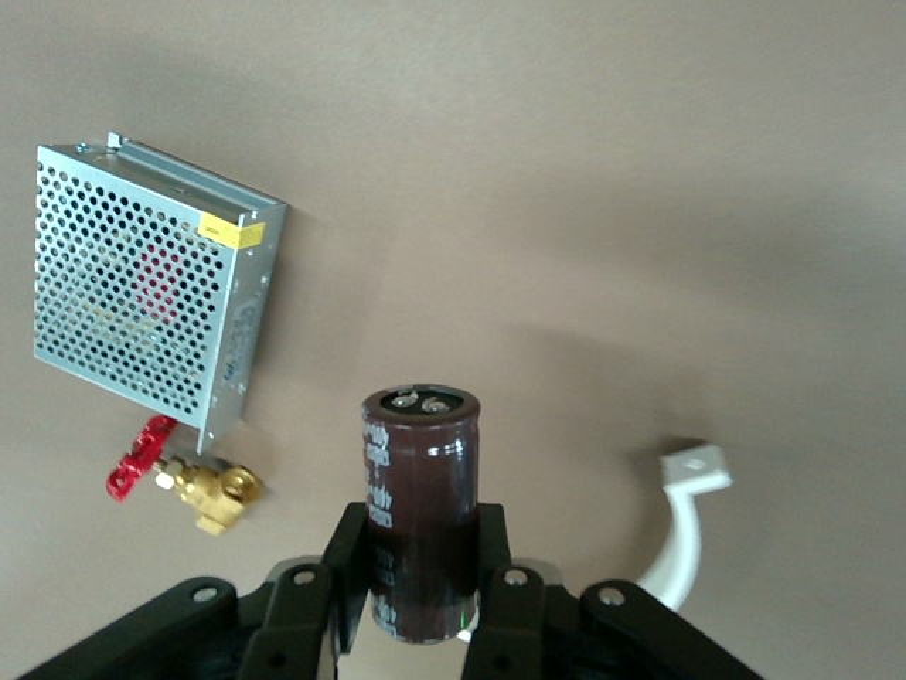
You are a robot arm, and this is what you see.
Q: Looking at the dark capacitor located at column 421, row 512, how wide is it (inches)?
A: roughly 1.1 in
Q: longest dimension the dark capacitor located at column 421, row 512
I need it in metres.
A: roughly 0.067 m
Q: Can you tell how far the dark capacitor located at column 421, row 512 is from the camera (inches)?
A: roughly 5.2 in
